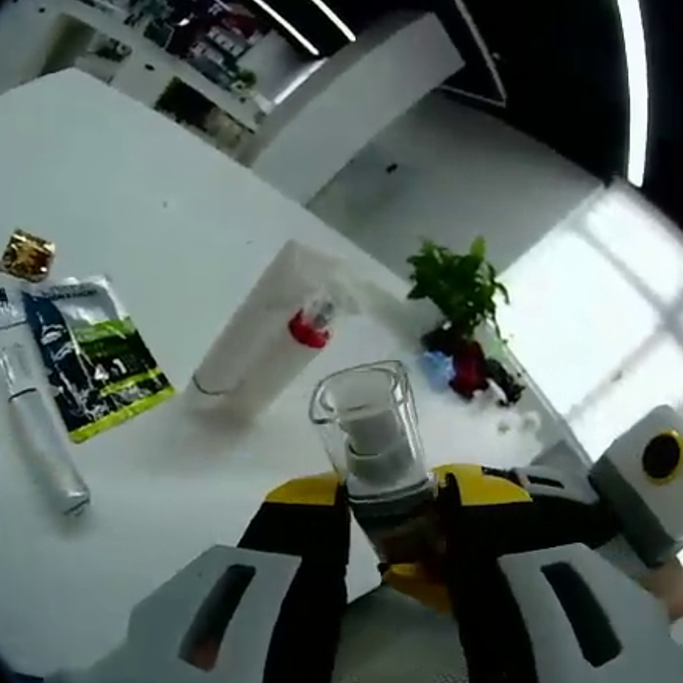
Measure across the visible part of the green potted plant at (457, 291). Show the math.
Actual size ≈ 32.1 cm
Endpoints: (445, 247), (471, 340)
Size in pixels = √((471 − 445)² + (340 − 247)²) = 97 px
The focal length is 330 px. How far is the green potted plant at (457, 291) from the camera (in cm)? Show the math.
Depth = focal length × actual size ÷ size in pixels = 330 × 32.1 ÷ 97 = 109.2 cm
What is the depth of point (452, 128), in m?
2.831
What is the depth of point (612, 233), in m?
1.992
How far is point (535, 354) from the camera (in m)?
2.143
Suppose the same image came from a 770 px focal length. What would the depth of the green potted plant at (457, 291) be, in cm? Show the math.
Depth = focal length × actual size ÷ size in pixels = 770 × 32.1 ÷ 97 = 254.8 cm
